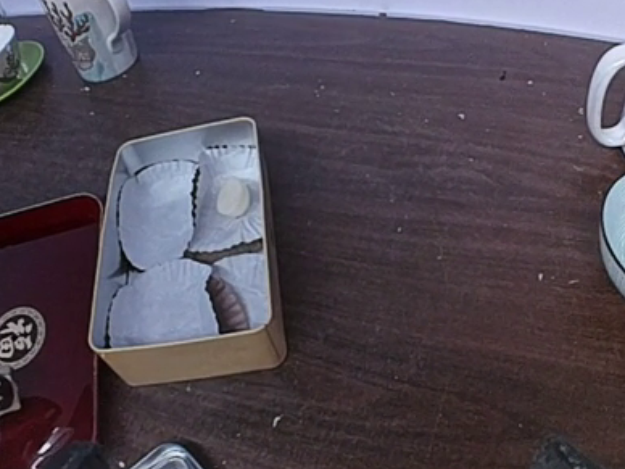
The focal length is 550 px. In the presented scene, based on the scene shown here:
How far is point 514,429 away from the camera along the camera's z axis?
0.951ft

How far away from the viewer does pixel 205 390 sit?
13.15 inches

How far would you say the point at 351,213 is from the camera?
0.409 meters

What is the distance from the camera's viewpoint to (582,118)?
1.433 feet

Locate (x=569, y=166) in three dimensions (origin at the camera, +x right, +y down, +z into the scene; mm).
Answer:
(207, -51, 405)

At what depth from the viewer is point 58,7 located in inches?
19.42

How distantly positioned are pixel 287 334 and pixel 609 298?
0.711ft

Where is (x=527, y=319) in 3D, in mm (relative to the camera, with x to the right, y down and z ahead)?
(138, 57, 332)

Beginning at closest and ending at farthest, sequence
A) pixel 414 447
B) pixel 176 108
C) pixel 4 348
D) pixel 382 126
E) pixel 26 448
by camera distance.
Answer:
1. pixel 414 447
2. pixel 26 448
3. pixel 4 348
4. pixel 382 126
5. pixel 176 108

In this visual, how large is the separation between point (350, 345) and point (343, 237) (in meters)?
0.087

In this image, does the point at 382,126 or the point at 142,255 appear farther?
the point at 382,126

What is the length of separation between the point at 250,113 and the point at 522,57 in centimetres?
27.8

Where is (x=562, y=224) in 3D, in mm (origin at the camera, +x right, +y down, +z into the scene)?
(183, -4, 372)

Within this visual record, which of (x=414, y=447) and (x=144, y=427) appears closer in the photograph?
(x=414, y=447)

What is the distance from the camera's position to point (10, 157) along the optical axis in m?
0.517

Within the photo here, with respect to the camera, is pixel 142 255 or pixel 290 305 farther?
pixel 142 255

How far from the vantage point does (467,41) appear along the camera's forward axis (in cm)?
53.2

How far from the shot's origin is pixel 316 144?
1.512 feet

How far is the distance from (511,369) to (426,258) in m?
0.100

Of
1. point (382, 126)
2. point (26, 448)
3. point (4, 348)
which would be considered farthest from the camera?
point (382, 126)

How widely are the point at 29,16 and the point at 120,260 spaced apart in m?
0.613

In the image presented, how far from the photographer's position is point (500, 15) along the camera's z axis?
22.28 inches

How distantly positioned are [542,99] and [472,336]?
25.0 centimetres
